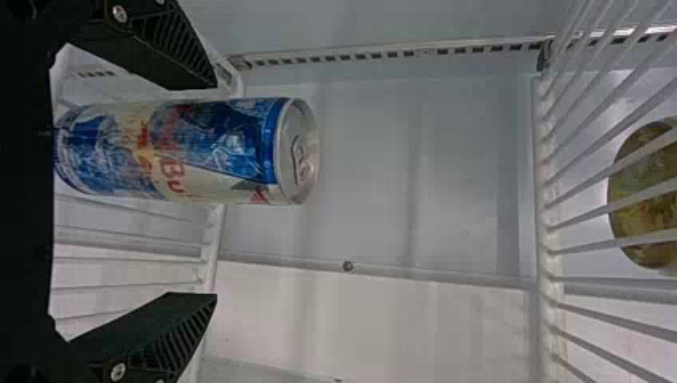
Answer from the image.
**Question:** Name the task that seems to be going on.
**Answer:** Picking up or placing a drink can

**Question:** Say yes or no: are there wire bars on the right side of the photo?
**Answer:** Yes, there are white wire bars on the right side.

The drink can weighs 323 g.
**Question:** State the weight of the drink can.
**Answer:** 323 g

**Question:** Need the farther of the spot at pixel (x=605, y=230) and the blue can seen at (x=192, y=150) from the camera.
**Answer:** spot at pixel (x=605, y=230)

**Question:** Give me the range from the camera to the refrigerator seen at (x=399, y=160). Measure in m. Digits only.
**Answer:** 0.324

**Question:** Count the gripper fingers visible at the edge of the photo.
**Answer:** There are two gripper fingers visible.

